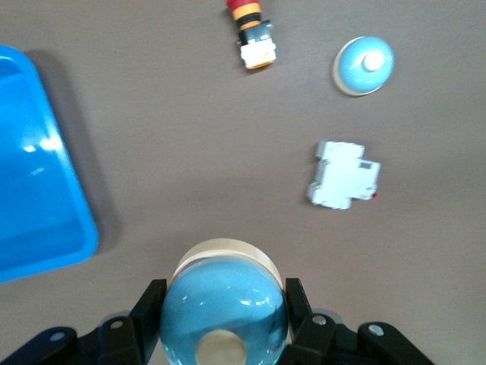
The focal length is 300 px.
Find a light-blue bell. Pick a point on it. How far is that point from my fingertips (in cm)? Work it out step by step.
Where the fingertips would meet: at (225, 290), depth: about 16.4 cm
Light-blue bell: at (365, 61), depth: about 31.1 cm
Ahead = object depth - fingertip depth = 31.1 - 16.4 = 14.7 cm
Right of the fingertips: about 14.0 cm
Down from the fingertips: about -19.0 cm
Distance = sqrt(ahead^2 + right^2 + down^2) = sqrt(14.7^2 + 14.0^2 + (-19.0)^2) = 27.8 cm
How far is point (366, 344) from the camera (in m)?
0.099
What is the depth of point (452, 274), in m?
0.404
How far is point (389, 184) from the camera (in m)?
0.379
